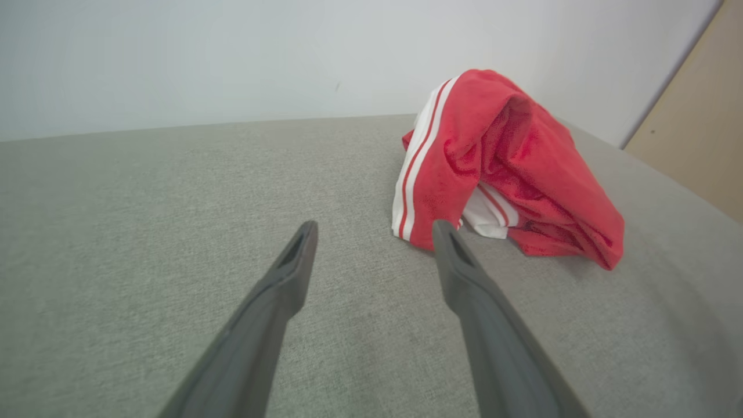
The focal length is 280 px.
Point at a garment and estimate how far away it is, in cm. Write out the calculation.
Pixel: (496, 170)
Opposite edges: (406, 154), (592, 174)
Size in pixels = sqrt((592 - 406)**2 + (174 - 154)**2) = 187 px
Actual size ~ 15.5 cm
Depth = focal length * actual size / size in pixels = 280 * 15.5 / 187 = 23.2 cm
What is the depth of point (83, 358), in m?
0.14
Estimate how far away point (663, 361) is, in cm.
20.2
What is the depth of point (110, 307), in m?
0.16
